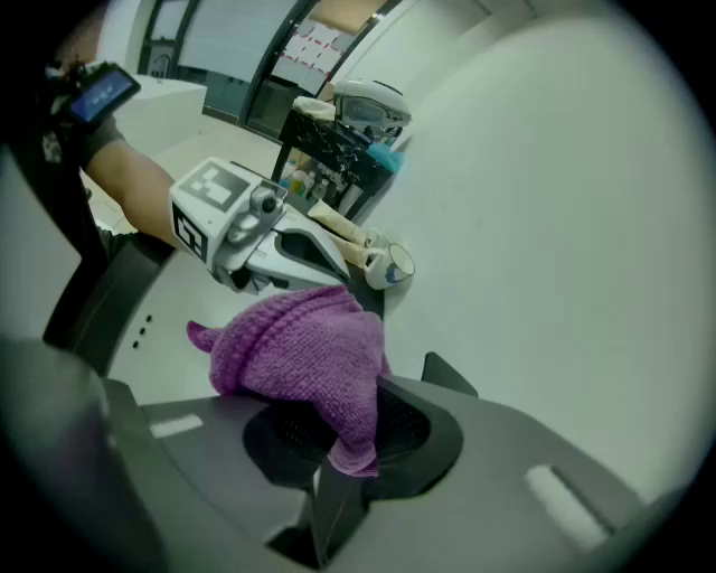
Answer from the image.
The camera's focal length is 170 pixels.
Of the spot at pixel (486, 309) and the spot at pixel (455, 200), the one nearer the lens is the spot at pixel (486, 309).
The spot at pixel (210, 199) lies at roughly 119 millimeters from the camera.
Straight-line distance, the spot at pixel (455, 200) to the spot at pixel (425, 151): 432 millimeters.
